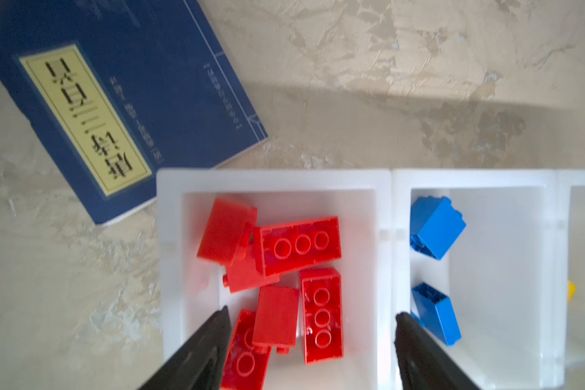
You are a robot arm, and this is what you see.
With the picture turned half a revolution, where would the blue lego located at column 438, row 224 lie relative to the gripper, right or left?
Left.
To reach the blue lego located at column 438, row 224 from the image centre, should the gripper move away from or towards the image's right edge?
Towards.
To get the white bin located at column 501, row 273 out of the picture by the shortest sideways route, do I slide it left or right?
Right.
